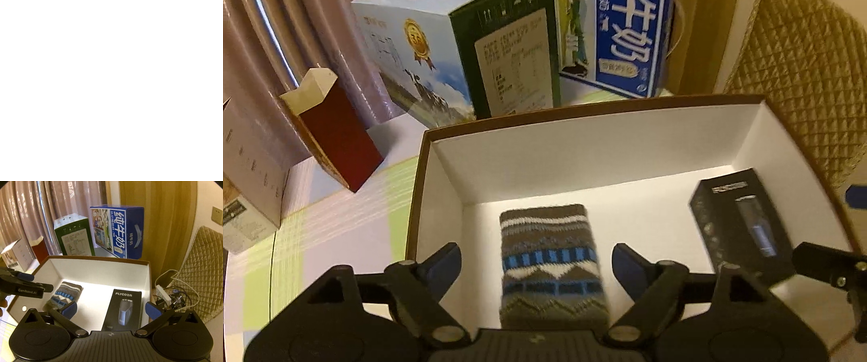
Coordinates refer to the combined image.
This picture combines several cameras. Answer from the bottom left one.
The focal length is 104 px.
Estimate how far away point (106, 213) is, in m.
0.363
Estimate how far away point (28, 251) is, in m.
0.501
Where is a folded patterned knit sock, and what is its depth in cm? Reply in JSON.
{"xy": [67, 293], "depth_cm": 30.9}
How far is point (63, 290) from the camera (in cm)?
32.2
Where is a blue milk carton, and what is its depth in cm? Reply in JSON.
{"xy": [118, 232], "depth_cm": 36.3}
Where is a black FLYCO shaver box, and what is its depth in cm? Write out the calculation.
Pixel: (123, 309)
Opposite edges: (107, 309), (140, 313)
Span in pixels = √((140 - 107)² + (313 - 309)²) = 33 px
Physical span ≈ 7.9 cm
Depth = focal length · physical span / span in pixels = 104 · 7.9 / 33 = 24.9 cm
